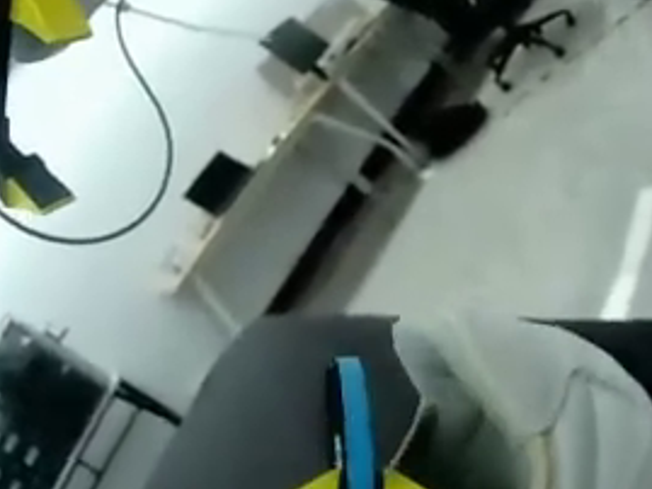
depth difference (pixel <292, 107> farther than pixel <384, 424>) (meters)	2.85
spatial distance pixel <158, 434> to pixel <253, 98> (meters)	2.12
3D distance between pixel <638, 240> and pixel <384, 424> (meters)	1.19
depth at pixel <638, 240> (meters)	1.19
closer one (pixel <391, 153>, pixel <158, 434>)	pixel <158, 434>
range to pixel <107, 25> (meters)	2.86
